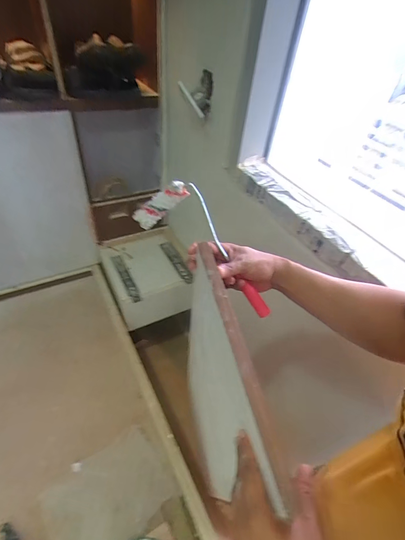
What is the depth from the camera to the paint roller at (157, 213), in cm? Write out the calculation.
Edges: (134, 211), (270, 313)
Real size across the view ≈ 29.9 cm
Apparent size = √((270 - 134)² + (313 - 211)²) = 170 px
Focal length ≈ 290 px
Distance from the camera = focal length · real size / apparent size = 290 · 29.9 / 170 = 51.0 cm
